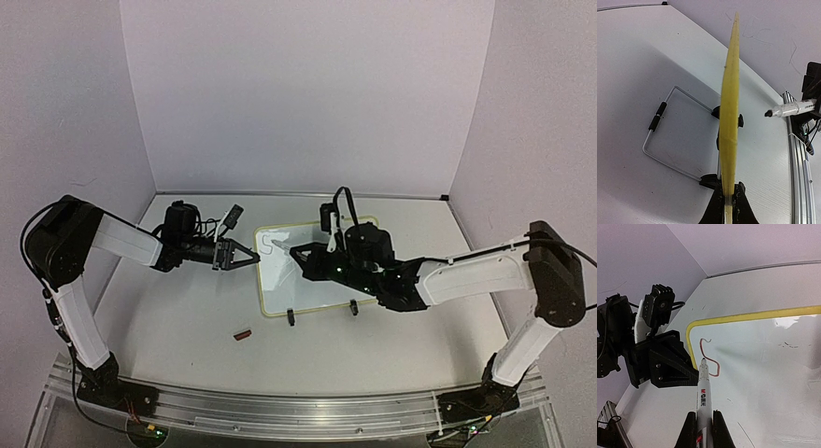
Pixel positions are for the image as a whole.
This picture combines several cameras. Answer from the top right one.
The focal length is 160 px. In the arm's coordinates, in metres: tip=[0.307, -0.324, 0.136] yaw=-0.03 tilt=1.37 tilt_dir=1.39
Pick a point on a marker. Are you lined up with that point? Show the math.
Marker: pixel (790, 109)
Going straight down, the gripper lands at: (668, 214)
Offset right in the picture ≈ 0.014 m
Offset up in the picture ≈ 0.041 m
Picture right, in the arm's axes = (cos(yaw), sin(yaw)) = (cos(-0.03), sin(-0.03)) = (1.000, -0.030)
Picture up, in the arm's axes = (-sin(yaw), cos(yaw)) = (0.030, 1.000)
Move = offset right × picture right + offset up × picture up = 0.014 × (1.000, -0.030) + 0.041 × (0.030, 1.000) = (0.015, 0.041) m
Target = tip + move = (0.307, -0.324) + (0.015, 0.041) = (0.322, -0.283) m
Length of the move = √(0.015² + 0.041²) = 0.044 m
Lined up (within 0.02 m)? 0.044 ≥ 0.02, so no
